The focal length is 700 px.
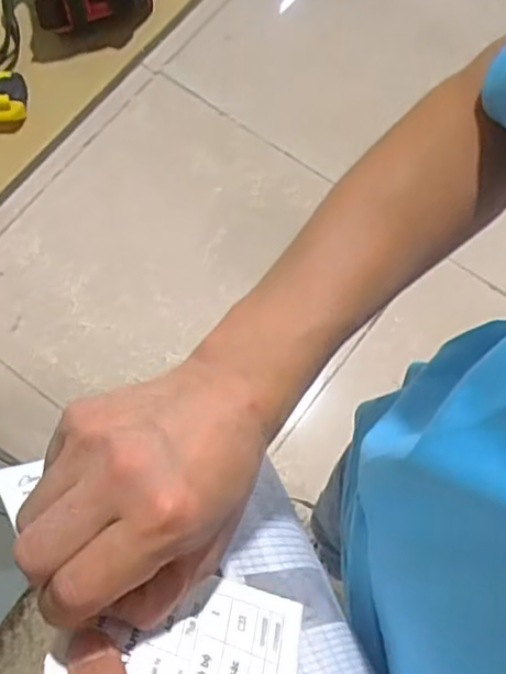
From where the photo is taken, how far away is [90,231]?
1.556m

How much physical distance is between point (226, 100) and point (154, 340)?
2.584ft

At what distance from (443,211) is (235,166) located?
125.7 centimetres

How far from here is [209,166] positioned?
5.222ft

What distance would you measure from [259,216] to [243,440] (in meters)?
1.300

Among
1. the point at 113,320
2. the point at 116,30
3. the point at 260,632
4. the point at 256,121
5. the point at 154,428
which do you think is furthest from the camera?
the point at 256,121

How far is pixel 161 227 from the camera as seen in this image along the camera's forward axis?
1.564 meters

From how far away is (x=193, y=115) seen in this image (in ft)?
5.485

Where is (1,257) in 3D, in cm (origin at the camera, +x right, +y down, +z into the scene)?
(-55.4, -17.4, 151.5)

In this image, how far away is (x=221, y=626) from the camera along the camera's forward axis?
1.045 ft

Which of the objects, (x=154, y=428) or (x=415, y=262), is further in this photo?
(x=415, y=262)

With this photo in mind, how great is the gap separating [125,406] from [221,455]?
1.79 inches

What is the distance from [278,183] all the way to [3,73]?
1219mm

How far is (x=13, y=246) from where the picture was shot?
1530 millimetres

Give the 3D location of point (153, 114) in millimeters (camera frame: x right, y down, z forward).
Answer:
(-241, -535, 1688)

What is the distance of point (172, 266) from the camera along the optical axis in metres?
1.544

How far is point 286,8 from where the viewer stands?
1.820 m

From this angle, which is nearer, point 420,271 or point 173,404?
point 173,404

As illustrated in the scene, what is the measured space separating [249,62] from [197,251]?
59.9 cm

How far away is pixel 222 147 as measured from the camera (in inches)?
63.12

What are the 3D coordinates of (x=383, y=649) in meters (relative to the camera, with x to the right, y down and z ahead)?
(0.081, 0.195, 0.432)

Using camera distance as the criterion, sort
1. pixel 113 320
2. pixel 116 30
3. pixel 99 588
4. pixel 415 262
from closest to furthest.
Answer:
pixel 99 588 < pixel 415 262 < pixel 116 30 < pixel 113 320

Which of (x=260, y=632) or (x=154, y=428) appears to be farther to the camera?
(x=260, y=632)
